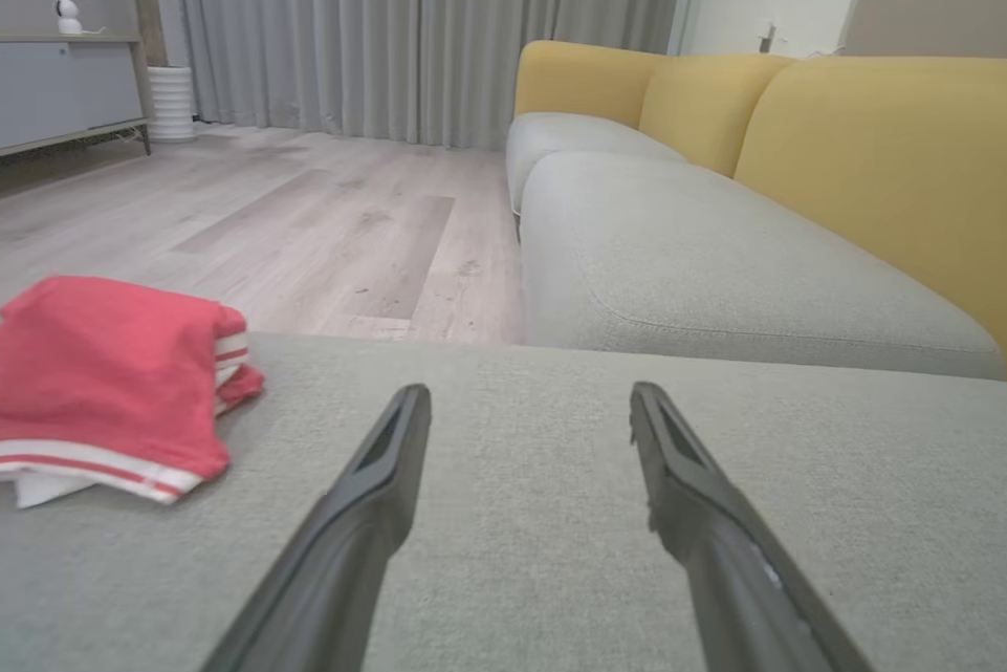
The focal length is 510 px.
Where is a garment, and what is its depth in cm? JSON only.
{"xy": [102, 386], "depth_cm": 22.6}
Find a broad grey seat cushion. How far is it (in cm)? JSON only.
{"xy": [675, 268], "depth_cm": 64.2}
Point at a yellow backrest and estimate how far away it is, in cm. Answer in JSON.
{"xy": [1001, 171], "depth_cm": 69.1}
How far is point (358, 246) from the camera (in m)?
1.594
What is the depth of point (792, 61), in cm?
139.6
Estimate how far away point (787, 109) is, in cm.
126.8
